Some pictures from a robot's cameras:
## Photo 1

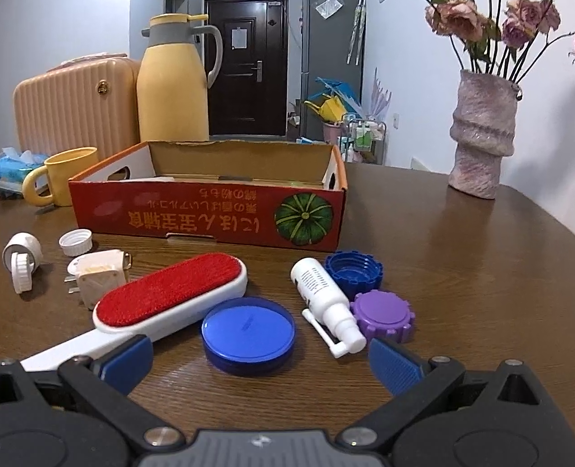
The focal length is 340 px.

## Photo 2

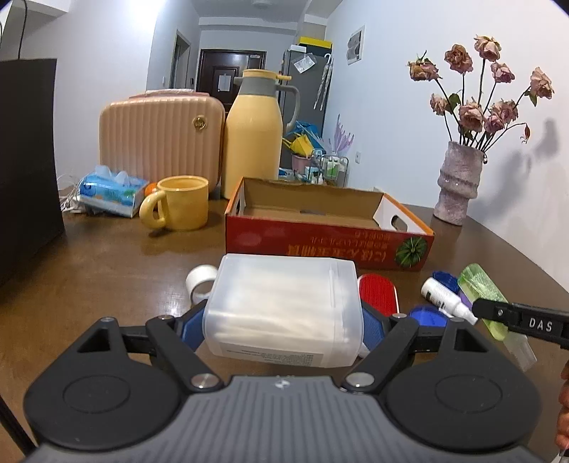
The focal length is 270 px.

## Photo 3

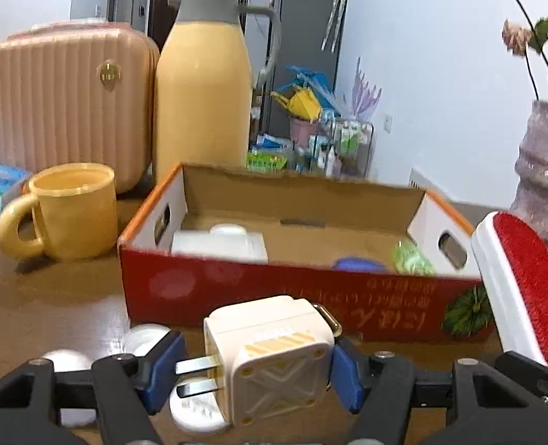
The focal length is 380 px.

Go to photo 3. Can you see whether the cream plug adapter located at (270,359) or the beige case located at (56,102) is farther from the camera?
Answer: the beige case
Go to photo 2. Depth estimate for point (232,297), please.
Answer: 12.6 cm
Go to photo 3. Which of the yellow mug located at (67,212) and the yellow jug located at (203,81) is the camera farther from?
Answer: the yellow jug
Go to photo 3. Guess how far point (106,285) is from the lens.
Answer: 32.6 cm
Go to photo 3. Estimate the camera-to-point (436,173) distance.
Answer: 139.2 cm
